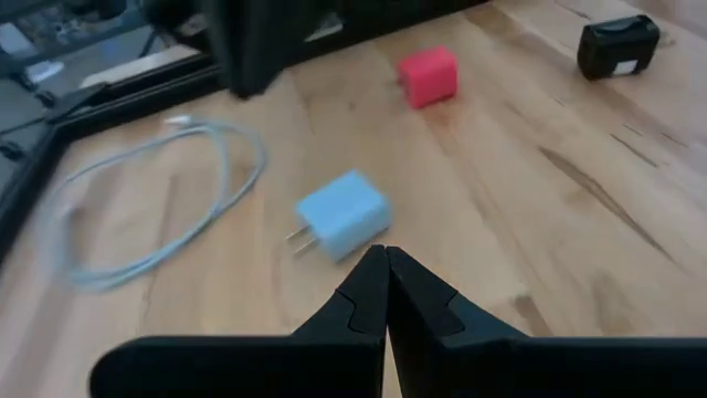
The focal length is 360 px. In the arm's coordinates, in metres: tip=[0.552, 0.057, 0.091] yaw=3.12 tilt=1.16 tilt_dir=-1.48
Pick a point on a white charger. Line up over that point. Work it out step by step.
White charger: pixel (345, 211)
Going straight down, the gripper lands at: (425, 371)
Gap right in the picture ~ -0.032 m
Gap up in the picture ~ 0.081 m
Picture right, in the arm's axes = (cos(yaw), sin(yaw)) = (cos(3.12), sin(3.12)) = (-1.000, 0.022)
Picture up, in the arm's axes = (-sin(yaw), cos(yaw)) = (-0.022, -1.000)
Move = gap right * picture right + gap up * picture up = -0.032 * (-1.000, 0.022) + 0.081 * (-0.022, -1.000) = (0.030, -0.082) m
New position = tip + move = (0.552, 0.057) + (0.030, -0.082) = (0.582, -0.025) m
Length of the move = sqrt(0.030**2 + (-0.082)**2) = 0.087 m
Lined up before the move (within 0.02 m)? 0.087 >= 0.02, so no
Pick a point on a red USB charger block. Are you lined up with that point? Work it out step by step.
Red USB charger block: pixel (428, 67)
Going straight down, the gripper lands at: (425, 371)
Gap right in the picture ~ 0.037 m
Gap up in the picture ~ 0.214 m
Picture right, in the arm's axes = (cos(yaw), sin(yaw)) = (cos(3.12), sin(3.12)) = (-1.000, 0.022)
Picture up, in the arm's axes = (-sin(yaw), cos(yaw)) = (-0.022, -1.000)
Move = gap right * picture right + gap up * picture up = 0.037 * (-1.000, 0.022) + 0.214 * (-0.022, -1.000) = (-0.042, -0.213) m
New position = tip + move = (0.552, 0.057) + (-0.042, -0.213) = (0.510, -0.156) m
Length of the move = sqrt((-0.042)**2 + (-0.213)**2) = 0.217 m
Lined up (within 0.02 m)? 0.217 >= 0.02, so no
